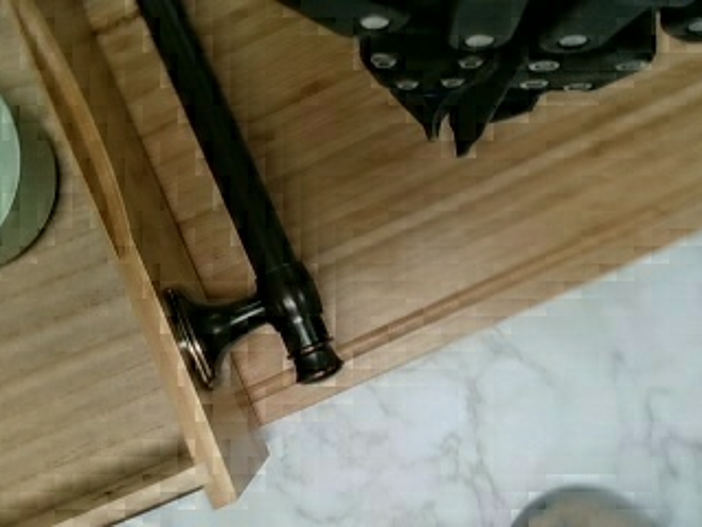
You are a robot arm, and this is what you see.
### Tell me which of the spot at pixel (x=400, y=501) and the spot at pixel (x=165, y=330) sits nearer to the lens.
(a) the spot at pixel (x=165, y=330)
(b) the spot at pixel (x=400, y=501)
a

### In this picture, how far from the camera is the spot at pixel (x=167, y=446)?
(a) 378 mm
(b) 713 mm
a

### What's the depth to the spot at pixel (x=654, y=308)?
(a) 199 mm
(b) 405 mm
b

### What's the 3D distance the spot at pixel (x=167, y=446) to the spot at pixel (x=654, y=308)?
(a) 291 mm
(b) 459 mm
a

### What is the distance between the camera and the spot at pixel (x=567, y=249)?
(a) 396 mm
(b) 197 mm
a

